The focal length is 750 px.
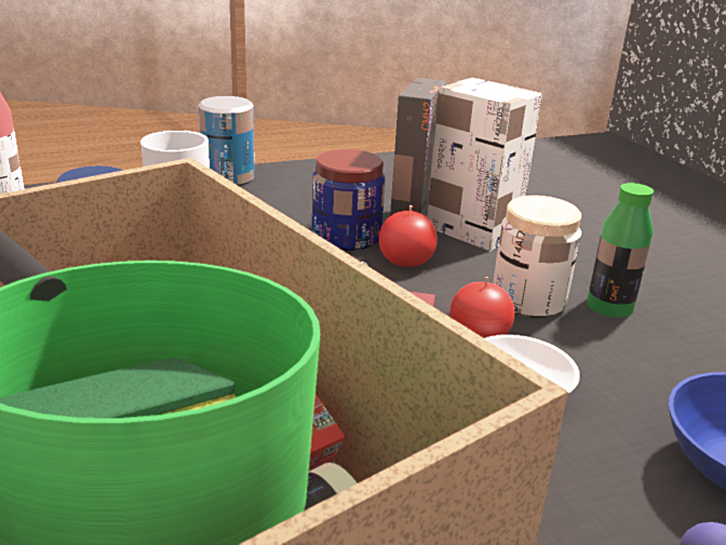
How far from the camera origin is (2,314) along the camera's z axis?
1.239 ft

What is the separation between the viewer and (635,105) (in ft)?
4.260

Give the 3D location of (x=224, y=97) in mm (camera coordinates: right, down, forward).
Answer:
(-193, -242, 1043)

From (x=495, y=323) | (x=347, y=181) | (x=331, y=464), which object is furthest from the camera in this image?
(x=347, y=181)

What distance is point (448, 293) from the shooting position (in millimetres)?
805

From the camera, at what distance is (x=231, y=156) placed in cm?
102.2

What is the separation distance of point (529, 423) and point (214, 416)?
0.155 meters

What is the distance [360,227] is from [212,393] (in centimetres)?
51.3

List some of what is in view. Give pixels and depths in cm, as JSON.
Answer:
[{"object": "box", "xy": [480, 158], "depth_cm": 86.7}, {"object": "pot", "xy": [129, 461], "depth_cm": 28.0}, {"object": "can", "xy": [229, 136], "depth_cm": 100.8}]

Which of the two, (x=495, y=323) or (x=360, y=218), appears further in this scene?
(x=360, y=218)

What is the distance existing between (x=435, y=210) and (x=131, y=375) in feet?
1.941

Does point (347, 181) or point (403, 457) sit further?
point (347, 181)

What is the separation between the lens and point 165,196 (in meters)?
0.633

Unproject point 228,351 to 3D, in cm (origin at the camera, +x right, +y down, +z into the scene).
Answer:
(-7.8, 4.6, 43.8)

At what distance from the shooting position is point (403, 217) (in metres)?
0.830

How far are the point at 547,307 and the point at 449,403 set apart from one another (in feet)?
1.155

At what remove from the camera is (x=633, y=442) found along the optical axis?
0.603 meters

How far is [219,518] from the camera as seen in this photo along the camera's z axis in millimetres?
308
